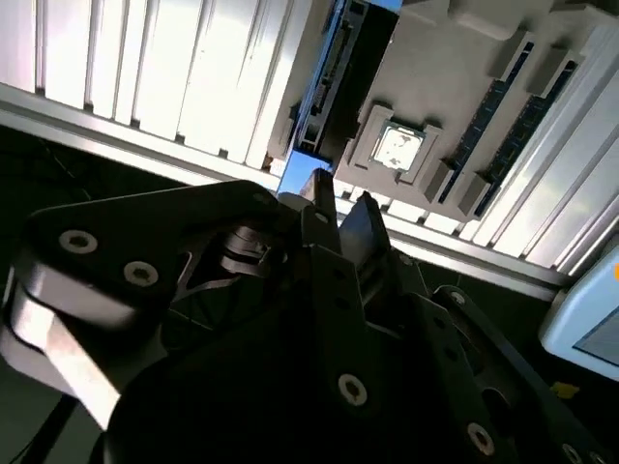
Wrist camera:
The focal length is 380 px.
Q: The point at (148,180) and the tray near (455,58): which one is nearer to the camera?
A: The tray near (455,58)
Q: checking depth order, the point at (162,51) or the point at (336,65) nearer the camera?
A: The point at (336,65)
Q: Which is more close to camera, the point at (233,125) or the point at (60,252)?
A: The point at (60,252)
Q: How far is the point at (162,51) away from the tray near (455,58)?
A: 0.234m
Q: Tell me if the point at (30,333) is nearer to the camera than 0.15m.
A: Yep
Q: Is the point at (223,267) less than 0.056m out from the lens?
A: Nope
